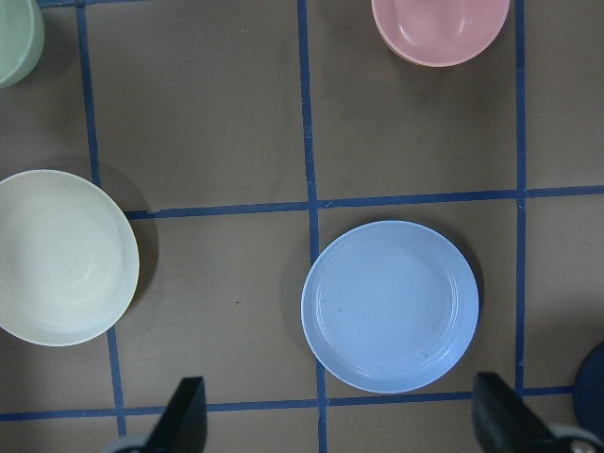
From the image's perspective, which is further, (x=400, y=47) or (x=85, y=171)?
(x=85, y=171)

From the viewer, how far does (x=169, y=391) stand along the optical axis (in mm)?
524

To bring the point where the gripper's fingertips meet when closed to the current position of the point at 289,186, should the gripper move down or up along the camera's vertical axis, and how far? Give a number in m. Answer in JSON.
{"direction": "up", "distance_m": 0.103}

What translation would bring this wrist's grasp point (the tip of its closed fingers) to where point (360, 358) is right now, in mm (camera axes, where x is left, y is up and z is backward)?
(-54, -96, -353)

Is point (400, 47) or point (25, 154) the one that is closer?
point (400, 47)

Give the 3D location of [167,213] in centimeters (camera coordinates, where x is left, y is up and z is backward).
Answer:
(15.5, 1.5, -49.9)

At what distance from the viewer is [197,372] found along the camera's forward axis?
0.52m

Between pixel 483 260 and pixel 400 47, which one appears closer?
pixel 400 47

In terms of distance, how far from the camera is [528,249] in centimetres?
50.2

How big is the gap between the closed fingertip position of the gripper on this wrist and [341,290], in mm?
345

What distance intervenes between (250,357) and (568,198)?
0.41 meters

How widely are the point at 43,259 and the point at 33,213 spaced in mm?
52

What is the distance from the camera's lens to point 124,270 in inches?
19.48

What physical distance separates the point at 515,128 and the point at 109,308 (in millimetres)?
498

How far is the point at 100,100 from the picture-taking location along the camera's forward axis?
1.591 feet

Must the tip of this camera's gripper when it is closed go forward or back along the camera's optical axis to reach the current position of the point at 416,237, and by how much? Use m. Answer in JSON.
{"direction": "forward", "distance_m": 0.328}

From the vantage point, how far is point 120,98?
48.5cm

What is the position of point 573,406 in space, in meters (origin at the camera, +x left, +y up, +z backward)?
(-0.322, -0.215, -0.522)

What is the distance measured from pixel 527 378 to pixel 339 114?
38.1cm

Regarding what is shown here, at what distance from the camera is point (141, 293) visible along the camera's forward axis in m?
0.51

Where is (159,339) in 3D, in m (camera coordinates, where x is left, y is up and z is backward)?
(0.170, -0.133, -0.516)

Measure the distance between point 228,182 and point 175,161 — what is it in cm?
6.4

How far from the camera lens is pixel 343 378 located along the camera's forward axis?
1.641 ft

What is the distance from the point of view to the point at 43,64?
0.48 meters

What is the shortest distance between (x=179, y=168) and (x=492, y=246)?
36.5 centimetres
